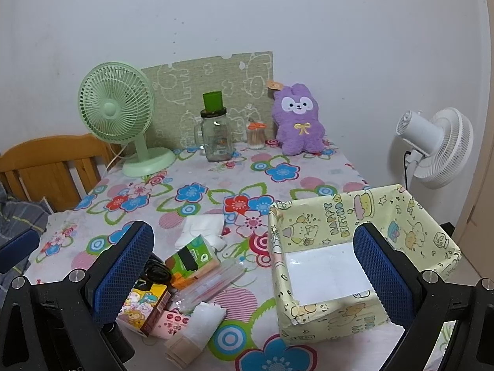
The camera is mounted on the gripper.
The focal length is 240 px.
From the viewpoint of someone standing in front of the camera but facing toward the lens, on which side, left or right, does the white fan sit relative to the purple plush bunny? left
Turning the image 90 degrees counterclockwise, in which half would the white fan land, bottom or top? top
